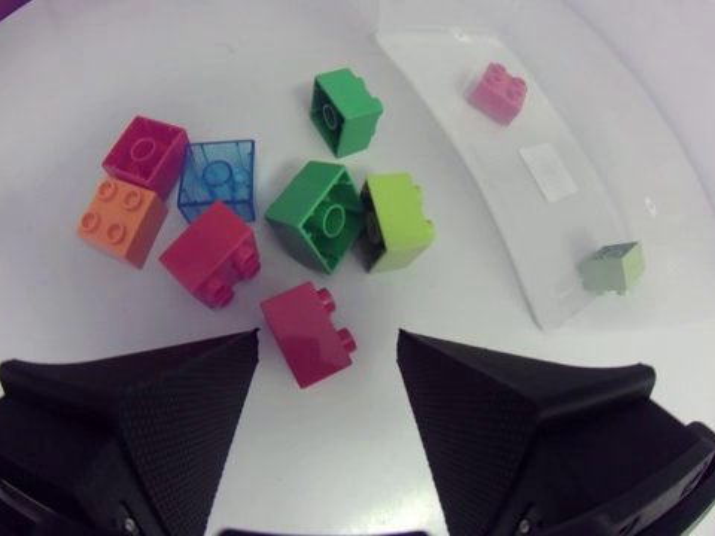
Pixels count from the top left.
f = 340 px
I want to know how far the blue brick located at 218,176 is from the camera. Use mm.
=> About 135 mm.
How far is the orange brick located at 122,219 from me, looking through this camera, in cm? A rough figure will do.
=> About 12 cm.
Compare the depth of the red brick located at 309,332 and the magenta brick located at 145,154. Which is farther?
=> The magenta brick.
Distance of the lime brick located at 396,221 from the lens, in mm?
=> About 126 mm.
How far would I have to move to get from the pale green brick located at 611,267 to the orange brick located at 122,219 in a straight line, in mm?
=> About 248 mm.
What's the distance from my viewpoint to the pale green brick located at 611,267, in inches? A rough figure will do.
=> About 6 in.
